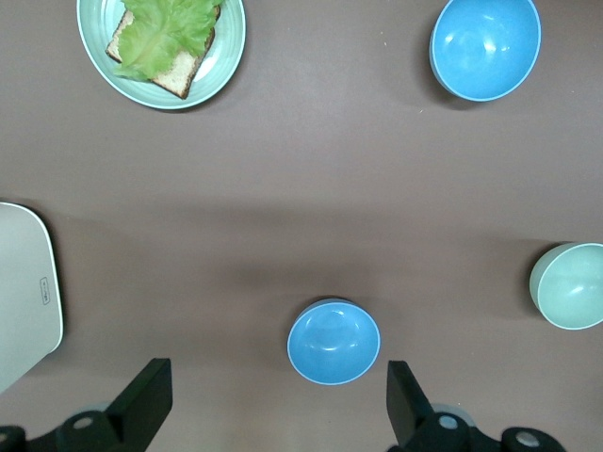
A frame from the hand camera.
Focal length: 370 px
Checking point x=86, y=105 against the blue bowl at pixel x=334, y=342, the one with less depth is point x=86, y=105.
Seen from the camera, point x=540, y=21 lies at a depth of 48.6 cm.
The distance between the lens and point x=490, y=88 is 47.9 cm.
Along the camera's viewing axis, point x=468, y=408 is 62.3 cm out.
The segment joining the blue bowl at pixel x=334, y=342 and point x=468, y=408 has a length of 27.7 cm.
